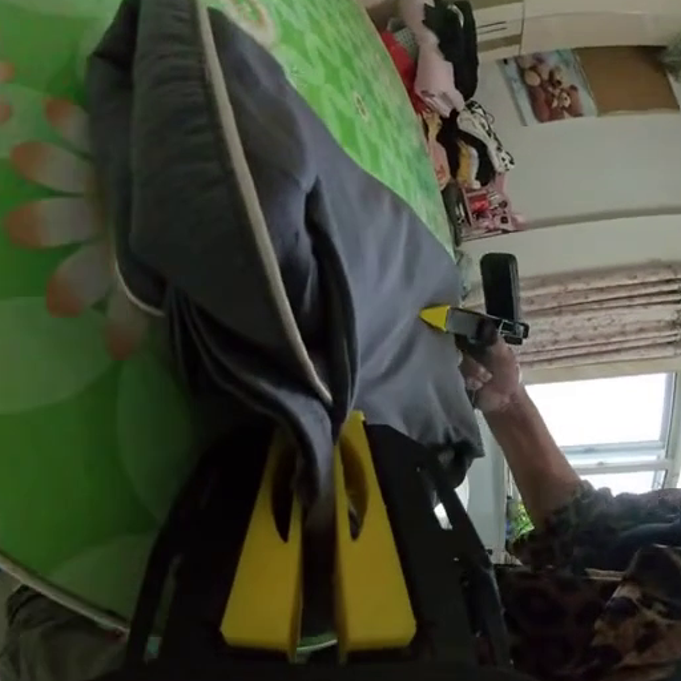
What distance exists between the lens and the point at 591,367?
1883mm

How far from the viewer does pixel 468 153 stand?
1626mm

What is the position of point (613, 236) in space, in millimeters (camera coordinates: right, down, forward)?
(1499, -636, 1759)

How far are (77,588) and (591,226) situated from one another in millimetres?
2380

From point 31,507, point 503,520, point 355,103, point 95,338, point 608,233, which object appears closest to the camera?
point 31,507

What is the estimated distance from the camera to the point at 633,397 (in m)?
2.249

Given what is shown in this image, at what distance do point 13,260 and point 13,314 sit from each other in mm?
16

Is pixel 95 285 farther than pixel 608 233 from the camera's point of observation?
No

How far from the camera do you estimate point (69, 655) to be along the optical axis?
0.900 ft

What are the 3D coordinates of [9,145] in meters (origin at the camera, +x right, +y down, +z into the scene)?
(-0.096, -0.066, 0.079)

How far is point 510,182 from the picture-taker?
1.994 meters

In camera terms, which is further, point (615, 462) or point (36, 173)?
point (615, 462)

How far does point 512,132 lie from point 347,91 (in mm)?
2016

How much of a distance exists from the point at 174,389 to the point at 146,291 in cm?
3.6

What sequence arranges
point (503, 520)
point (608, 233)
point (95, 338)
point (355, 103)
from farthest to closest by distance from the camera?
point (503, 520), point (608, 233), point (355, 103), point (95, 338)

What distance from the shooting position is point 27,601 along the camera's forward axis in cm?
37.7

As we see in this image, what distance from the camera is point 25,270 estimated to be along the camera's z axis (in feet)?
0.270

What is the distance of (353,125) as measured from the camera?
1.223 ft

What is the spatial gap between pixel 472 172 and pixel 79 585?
6.460ft

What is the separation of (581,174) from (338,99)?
211.5cm

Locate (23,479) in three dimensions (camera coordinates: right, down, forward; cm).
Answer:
(-8.3, 3.3, 7.1)

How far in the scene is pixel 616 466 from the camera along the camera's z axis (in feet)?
7.490
